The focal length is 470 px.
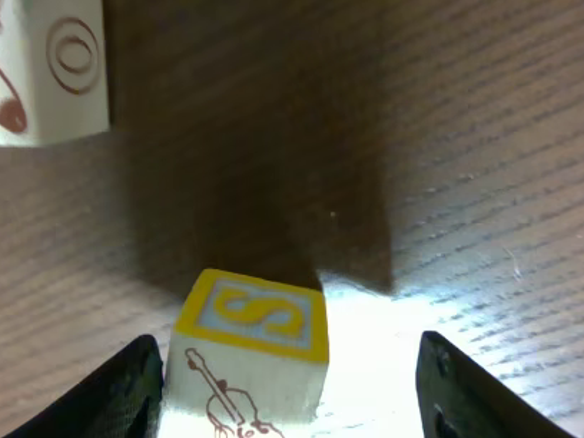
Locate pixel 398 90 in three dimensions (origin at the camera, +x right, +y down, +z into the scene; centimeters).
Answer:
(2.3, -2.7, 9.8)

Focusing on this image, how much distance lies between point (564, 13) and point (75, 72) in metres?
0.097

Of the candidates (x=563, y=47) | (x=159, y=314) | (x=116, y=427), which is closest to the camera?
(x=116, y=427)

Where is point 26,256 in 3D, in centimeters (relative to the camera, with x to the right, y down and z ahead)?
(-6.6, 0.9, 11.3)

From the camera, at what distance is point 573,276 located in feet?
0.356

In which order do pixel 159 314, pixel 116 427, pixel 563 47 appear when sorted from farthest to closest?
pixel 159 314
pixel 563 47
pixel 116 427

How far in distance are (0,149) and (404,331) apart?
10.5cm

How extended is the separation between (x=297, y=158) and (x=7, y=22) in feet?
0.193

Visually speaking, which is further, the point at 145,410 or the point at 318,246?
the point at 318,246

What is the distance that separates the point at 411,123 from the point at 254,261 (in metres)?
0.047

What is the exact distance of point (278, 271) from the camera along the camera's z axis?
0.365ft

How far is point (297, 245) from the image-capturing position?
0.358 ft

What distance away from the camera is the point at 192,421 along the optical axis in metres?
0.087

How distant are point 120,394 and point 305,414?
3.4 centimetres

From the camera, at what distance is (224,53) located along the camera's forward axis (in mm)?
97

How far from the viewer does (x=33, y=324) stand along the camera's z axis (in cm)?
11.9

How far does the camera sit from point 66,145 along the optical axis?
0.105 meters

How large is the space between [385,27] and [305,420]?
7.9cm

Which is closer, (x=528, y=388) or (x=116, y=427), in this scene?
(x=116, y=427)

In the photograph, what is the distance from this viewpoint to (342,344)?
4.58 inches

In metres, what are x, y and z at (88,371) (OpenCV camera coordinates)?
(-0.054, 0.040, 0.122)

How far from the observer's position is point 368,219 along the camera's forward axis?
107 mm

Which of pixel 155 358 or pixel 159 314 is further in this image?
pixel 159 314
